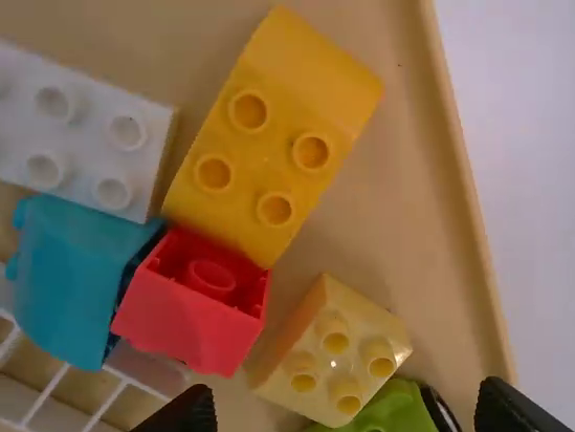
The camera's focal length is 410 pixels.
* **fingertip line-up move for the yellow block at 296,102:** left by 1.1 cm, up by 6.3 cm
